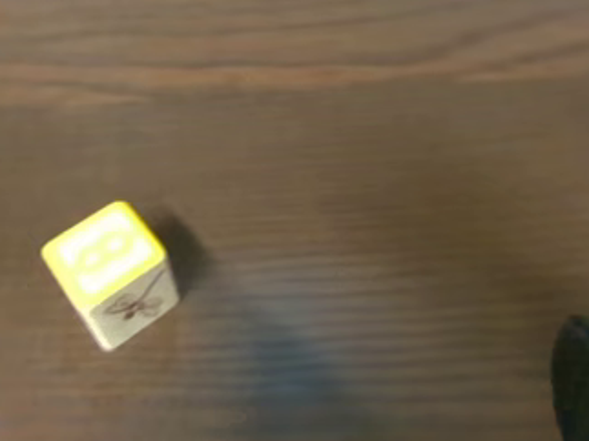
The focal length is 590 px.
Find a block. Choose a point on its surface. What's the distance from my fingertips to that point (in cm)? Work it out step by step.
Where the fingertips would meet: pixel (254, 366), depth ≈ 9.5 cm
Block: pixel (104, 259), depth ≈ 18.2 cm
Ahead = object depth − fingertip depth = 18.2 − 9.5 = 8.7 cm
Right of the fingertips ≈ -4.6 cm
Down from the fingertips ≈ -0.1 cm
Total distance = √(ahead² + right² + down²) = √(8.7² + (-4.6)² + (-0.1)²) = 9.8 cm
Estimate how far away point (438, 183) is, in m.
0.233
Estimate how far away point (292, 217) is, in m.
0.226
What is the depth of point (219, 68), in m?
0.285
